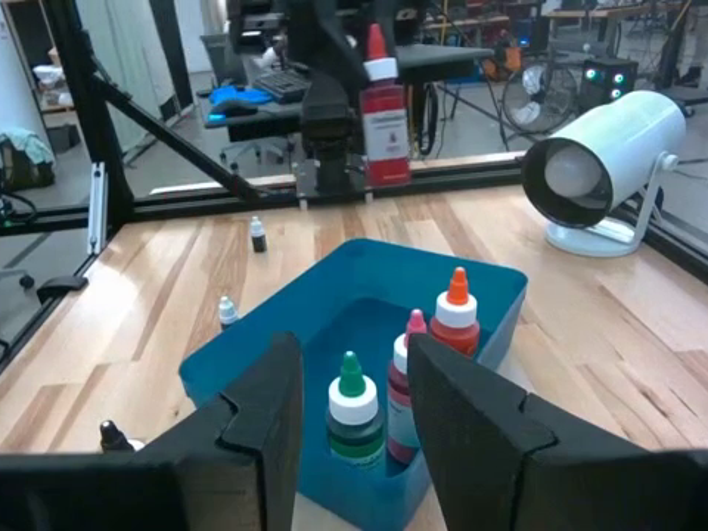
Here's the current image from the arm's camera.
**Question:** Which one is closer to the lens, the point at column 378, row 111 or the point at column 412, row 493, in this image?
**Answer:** point at column 412, row 493

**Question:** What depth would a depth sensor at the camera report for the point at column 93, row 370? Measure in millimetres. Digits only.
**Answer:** 445

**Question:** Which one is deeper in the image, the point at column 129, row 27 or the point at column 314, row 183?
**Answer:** point at column 129, row 27

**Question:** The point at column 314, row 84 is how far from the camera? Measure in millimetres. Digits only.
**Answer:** 714

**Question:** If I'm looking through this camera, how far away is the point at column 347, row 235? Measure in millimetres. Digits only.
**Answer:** 686

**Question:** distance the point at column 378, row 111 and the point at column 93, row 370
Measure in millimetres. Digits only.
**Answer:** 360

